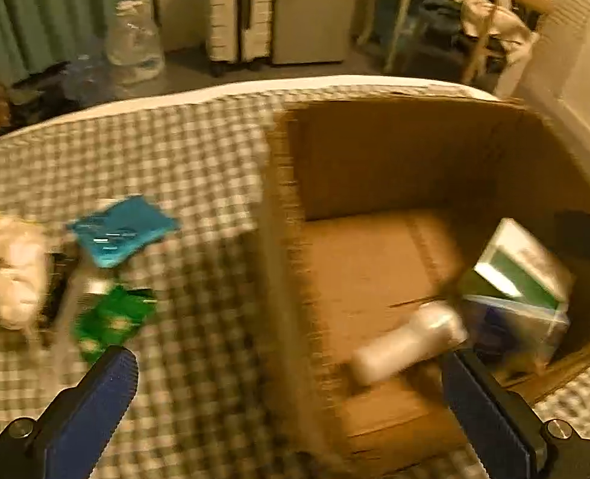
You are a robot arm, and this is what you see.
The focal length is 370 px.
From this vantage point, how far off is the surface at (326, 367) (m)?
~0.152 m
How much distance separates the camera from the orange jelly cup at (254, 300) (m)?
There isn't an orange jelly cup in this view.
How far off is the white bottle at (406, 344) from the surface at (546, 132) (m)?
~0.236 m
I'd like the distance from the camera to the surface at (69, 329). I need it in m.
~0.282 m
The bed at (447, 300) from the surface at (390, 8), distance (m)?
I can't answer that: there isn't a bed in the photo.
